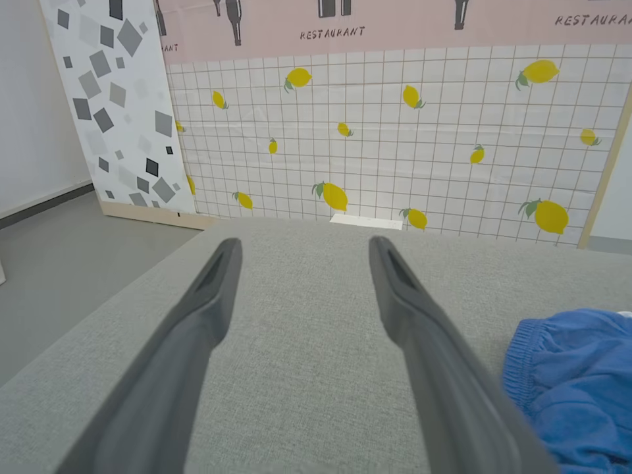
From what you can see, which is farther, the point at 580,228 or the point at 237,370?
the point at 580,228

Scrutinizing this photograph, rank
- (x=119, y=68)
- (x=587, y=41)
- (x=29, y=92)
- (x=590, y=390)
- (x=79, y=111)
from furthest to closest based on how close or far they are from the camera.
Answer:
(x=29, y=92) > (x=79, y=111) > (x=119, y=68) > (x=587, y=41) > (x=590, y=390)

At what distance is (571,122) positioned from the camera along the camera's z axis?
0.767 metres

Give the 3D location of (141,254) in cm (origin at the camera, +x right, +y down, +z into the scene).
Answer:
(-65.8, 6.4, 116.2)

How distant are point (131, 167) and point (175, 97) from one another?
0.394 meters

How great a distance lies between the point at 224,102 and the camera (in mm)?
986

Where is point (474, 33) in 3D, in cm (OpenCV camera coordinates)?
(36.5, -47.1, 73.9)

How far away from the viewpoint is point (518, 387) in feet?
0.738

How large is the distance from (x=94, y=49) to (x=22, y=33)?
2.236 ft

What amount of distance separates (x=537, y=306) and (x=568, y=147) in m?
0.671

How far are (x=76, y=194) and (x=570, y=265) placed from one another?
2137 mm

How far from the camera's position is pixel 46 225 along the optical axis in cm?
142.1

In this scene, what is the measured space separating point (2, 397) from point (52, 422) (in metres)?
0.080

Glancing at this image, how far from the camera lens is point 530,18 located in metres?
0.699

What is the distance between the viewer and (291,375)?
26.6 centimetres

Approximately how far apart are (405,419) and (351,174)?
816 millimetres

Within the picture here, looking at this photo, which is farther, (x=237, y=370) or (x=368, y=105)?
(x=368, y=105)

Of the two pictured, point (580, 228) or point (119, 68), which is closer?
point (580, 228)

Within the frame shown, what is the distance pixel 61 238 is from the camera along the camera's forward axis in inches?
51.07

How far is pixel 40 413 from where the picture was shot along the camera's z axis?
0.820 ft

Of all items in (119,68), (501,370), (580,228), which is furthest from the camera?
(119,68)

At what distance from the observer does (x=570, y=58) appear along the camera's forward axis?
71.2 cm

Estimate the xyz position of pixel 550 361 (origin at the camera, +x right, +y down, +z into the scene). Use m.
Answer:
(0.158, 0.084, 0.226)
